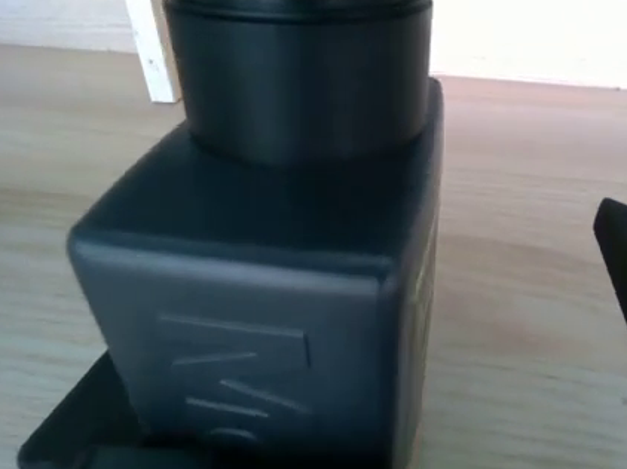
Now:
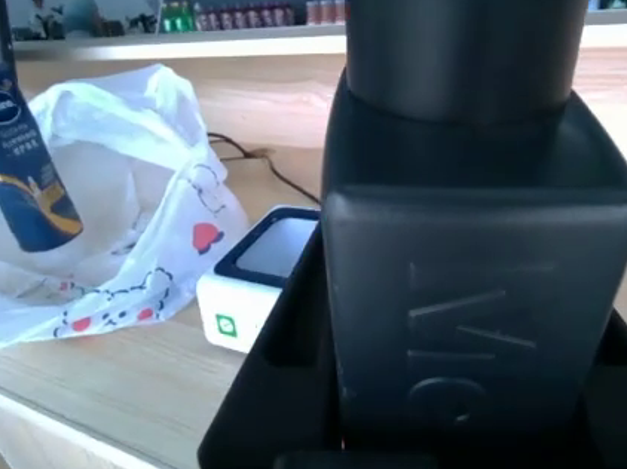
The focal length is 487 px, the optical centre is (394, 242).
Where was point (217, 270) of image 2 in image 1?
out of view
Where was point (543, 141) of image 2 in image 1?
on the gripper
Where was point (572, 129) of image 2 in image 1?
on the gripper
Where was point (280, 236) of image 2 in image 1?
out of view
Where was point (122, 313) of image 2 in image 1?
out of view
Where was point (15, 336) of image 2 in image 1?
out of view
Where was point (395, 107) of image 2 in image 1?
on the gripper
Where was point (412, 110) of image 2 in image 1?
on the gripper
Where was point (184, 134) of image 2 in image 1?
out of view
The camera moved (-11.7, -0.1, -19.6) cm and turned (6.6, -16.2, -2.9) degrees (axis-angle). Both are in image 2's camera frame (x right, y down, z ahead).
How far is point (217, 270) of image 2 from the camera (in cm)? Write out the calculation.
Same point in image 1: out of view, so can't triangulate
Depth by eye ≈ 34.6 cm
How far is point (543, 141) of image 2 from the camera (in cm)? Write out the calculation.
Same point in image 1: it moves with the camera, so can't triangulate
Depth by eye ≈ 6.2 cm
